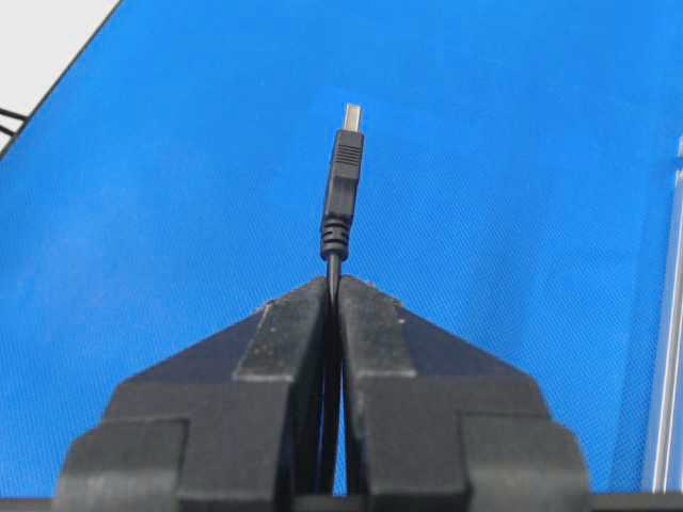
The camera is separated from the point at (308, 110) by 300 mm.
The point at (458, 123) has a depth from the camera of 297 mm.
Of the point at (673, 293) and the point at (100, 79), the camera is farther from the point at (100, 79).
